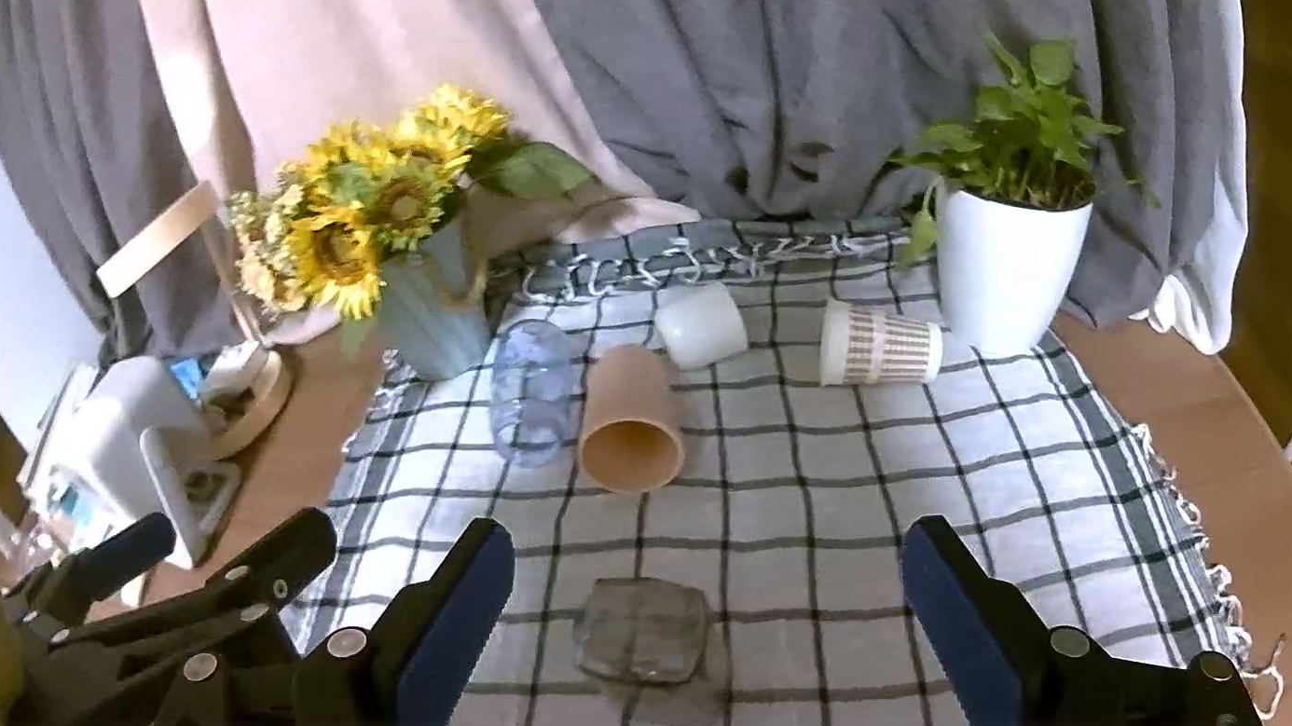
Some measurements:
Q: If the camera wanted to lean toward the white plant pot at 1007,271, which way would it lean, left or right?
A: right
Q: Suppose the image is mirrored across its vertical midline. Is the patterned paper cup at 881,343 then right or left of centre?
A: left
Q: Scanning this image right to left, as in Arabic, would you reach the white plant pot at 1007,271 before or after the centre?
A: before
